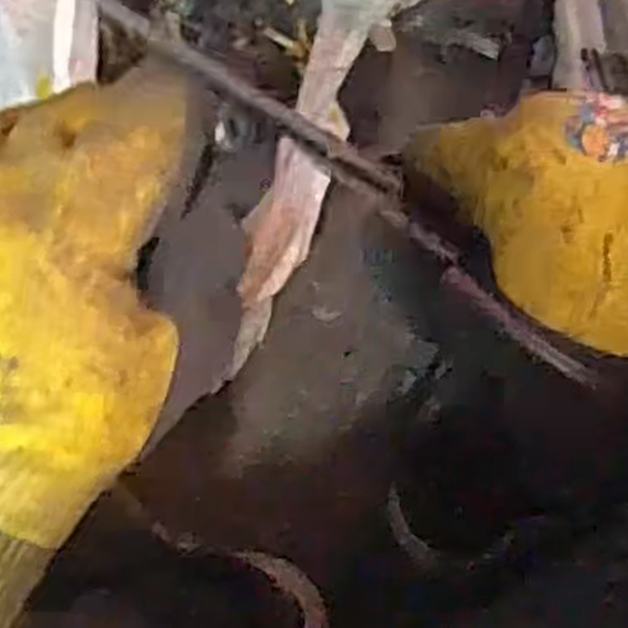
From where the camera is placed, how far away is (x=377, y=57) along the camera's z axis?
2.330 ft

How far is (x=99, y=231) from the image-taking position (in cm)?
23.8

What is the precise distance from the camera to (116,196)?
0.241m

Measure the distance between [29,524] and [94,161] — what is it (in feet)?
0.309

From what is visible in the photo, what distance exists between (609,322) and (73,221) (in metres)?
0.156

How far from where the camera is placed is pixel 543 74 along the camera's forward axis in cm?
72.0

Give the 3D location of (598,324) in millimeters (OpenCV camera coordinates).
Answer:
(85, 3, 290)

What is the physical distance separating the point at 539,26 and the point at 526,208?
47.8cm

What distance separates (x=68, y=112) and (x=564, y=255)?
14.3 cm

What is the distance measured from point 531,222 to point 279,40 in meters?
0.440

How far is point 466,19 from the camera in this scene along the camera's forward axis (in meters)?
0.725

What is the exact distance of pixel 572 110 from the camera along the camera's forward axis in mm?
309

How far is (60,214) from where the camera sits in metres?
0.234

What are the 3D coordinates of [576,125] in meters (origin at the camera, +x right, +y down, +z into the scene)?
(0.082, -0.058, 0.304)

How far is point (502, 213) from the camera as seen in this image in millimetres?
294

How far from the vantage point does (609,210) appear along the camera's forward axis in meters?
0.290

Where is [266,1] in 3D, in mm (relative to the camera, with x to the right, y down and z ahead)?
(-31, -217, 708)
